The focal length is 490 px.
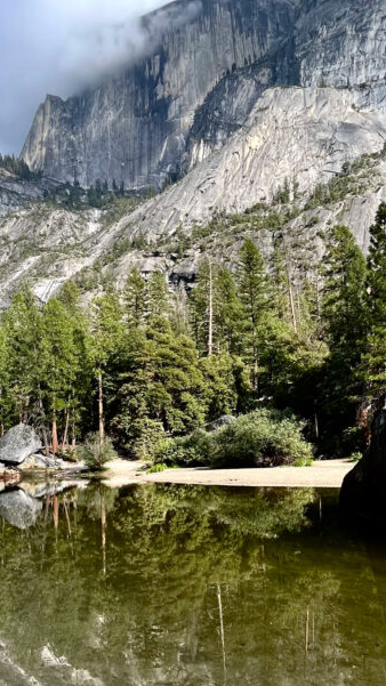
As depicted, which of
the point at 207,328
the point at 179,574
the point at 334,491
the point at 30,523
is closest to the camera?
the point at 179,574

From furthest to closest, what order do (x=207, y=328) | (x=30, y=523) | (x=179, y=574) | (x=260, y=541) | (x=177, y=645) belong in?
(x=207, y=328) > (x=30, y=523) > (x=260, y=541) > (x=179, y=574) > (x=177, y=645)

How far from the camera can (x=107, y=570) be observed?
6.64 metres

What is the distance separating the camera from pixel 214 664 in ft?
11.4

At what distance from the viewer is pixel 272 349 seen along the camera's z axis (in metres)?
34.8

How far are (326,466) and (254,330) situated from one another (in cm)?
1620

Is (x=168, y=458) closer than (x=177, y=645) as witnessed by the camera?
No

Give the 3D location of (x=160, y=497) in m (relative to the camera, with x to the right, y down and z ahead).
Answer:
(-1.10, 5.27, 15.95)

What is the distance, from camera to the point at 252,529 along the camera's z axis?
30.5ft

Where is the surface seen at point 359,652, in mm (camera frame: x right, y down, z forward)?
(1365, 2521, 3619)

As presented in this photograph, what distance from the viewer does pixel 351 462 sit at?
74.6 feet

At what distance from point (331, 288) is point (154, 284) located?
21471 mm

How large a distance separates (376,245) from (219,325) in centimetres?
2575

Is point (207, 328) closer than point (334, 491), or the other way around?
point (334, 491)

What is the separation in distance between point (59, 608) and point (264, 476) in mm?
15274

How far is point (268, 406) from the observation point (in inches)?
1298

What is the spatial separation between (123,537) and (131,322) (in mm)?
35274

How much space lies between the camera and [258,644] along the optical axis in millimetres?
3844

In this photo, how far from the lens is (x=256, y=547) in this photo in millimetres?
7654

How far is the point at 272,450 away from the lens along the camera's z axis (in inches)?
929

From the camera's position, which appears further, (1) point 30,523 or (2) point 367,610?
(1) point 30,523

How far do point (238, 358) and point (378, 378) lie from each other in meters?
13.8

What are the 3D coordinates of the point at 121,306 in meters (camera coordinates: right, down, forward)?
(-8.41, -3.84, 59.20)
